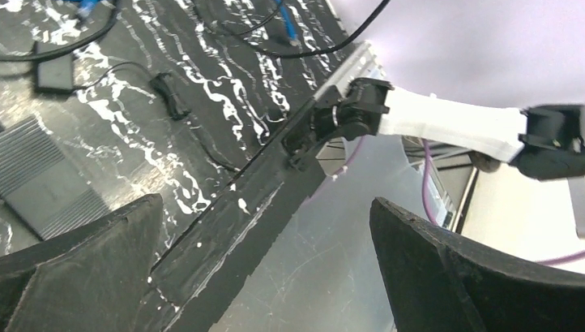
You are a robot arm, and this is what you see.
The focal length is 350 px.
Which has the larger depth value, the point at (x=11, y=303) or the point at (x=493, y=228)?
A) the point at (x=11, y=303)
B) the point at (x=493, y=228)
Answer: B
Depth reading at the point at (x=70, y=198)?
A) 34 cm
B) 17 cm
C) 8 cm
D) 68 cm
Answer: A
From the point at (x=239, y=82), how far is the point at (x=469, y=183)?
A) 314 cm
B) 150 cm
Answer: A
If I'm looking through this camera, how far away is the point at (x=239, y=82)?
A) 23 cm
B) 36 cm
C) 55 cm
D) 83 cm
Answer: C
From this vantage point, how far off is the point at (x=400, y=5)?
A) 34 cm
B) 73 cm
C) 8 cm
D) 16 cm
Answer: B
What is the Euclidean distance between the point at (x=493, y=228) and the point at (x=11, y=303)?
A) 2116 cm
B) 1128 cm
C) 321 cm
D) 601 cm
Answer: C
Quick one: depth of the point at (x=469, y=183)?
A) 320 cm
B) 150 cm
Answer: A
